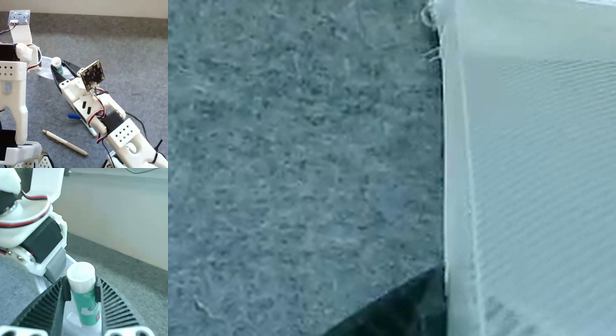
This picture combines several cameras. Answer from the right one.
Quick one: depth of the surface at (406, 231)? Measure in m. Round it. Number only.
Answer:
0.28
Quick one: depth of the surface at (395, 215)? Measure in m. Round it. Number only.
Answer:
0.28
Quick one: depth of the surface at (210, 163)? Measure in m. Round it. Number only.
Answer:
0.28
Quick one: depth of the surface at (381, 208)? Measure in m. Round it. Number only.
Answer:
0.28
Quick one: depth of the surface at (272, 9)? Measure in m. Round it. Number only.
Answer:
0.28
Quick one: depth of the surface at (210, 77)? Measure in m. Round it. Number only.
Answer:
0.28
